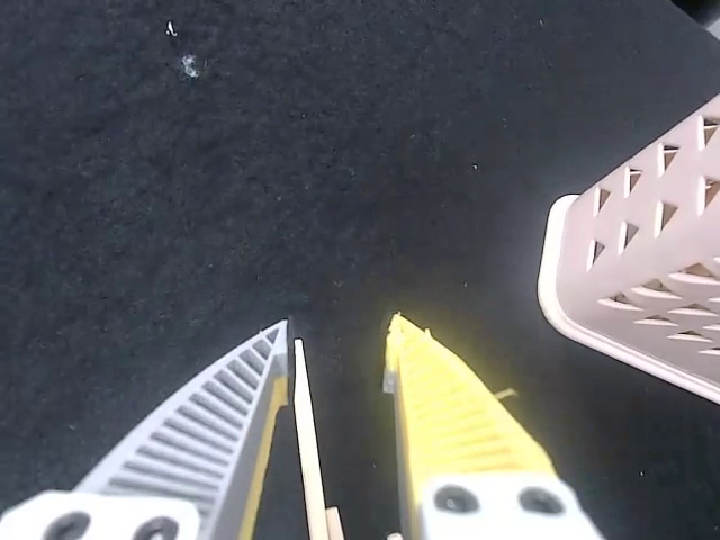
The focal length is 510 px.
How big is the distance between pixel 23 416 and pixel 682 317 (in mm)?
218

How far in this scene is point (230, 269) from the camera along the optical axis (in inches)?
7.47

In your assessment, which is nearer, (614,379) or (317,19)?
(614,379)

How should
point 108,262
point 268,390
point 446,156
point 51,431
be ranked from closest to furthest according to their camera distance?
point 268,390 < point 51,431 < point 108,262 < point 446,156

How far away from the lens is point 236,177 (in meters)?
0.21

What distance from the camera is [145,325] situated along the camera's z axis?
17.4 cm

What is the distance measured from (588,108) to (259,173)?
0.19 meters

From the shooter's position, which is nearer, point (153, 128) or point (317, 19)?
point (153, 128)

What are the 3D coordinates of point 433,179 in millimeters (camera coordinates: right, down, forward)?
(40, -37, 232)

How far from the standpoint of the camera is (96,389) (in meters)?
0.16

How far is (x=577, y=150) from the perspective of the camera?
264 millimetres

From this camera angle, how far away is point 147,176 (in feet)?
0.64

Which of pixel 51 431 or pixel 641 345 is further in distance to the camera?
pixel 641 345

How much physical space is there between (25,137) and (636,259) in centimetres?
22.3

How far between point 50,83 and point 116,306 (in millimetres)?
96

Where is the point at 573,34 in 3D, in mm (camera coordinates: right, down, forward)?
(134, -134, 302)

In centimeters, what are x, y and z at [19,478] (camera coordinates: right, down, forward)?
(-9.4, 6.3, 14.8)

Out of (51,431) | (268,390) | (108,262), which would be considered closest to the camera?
(268,390)

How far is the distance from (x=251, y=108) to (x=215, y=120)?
0.02 metres

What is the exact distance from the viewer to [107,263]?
0.586ft

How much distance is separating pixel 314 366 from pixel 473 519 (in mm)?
114

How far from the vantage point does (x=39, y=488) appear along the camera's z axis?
0.15 metres

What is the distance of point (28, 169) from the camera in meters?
0.18
